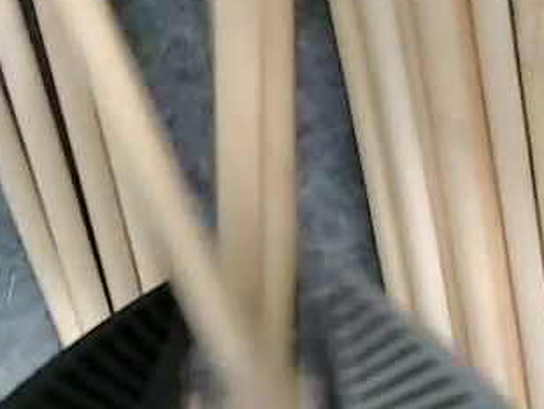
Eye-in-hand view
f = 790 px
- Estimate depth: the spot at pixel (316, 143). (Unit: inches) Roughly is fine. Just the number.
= 5
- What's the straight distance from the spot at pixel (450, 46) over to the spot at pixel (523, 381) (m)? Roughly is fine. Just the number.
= 0.06
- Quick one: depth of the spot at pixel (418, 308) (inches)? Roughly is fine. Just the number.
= 5
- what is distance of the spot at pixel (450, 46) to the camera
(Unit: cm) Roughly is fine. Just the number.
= 12
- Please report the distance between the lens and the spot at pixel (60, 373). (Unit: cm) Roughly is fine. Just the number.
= 10
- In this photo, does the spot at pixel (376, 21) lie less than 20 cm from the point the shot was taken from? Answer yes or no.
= yes
